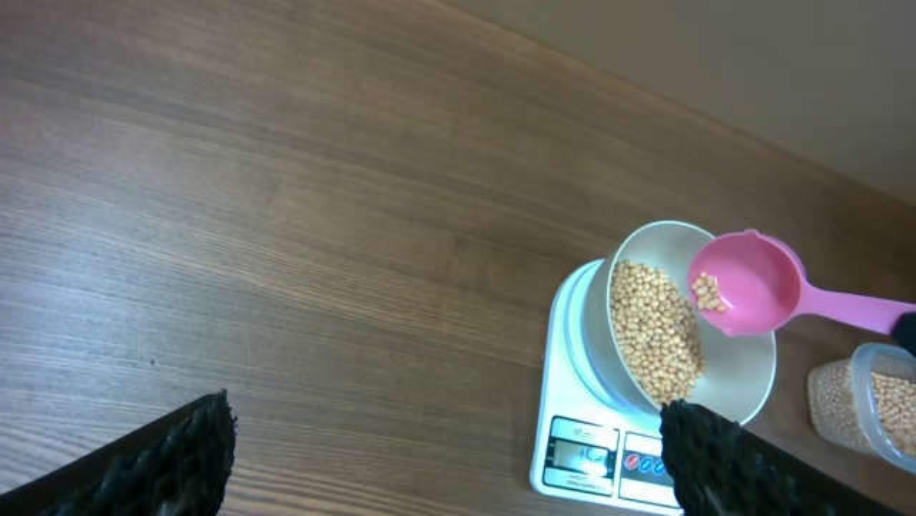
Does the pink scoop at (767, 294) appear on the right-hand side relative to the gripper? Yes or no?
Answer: Yes
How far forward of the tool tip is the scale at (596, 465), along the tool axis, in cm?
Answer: 20.1cm
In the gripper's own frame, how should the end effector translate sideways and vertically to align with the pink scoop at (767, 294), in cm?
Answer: Right: 22.1cm and down: 9.5cm
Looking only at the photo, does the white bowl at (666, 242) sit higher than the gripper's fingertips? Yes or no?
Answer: Yes
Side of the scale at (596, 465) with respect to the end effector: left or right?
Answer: Right
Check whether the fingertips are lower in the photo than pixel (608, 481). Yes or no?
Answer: No
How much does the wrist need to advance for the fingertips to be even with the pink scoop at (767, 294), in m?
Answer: 0.215m
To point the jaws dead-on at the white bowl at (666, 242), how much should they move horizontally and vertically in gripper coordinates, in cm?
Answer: Right: 18.3cm and down: 9.6cm
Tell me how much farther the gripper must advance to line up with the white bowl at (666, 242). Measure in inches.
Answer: 12.0in
